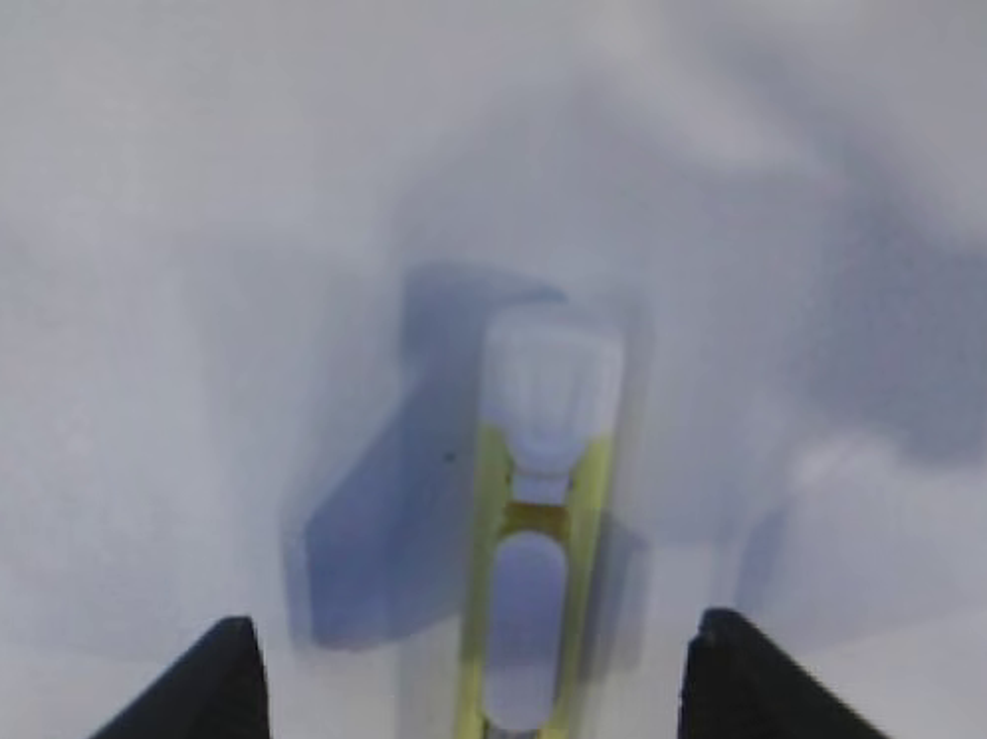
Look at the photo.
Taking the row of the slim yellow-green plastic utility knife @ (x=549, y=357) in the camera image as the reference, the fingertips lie below it.
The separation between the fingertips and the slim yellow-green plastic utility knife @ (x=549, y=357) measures 4 cm.
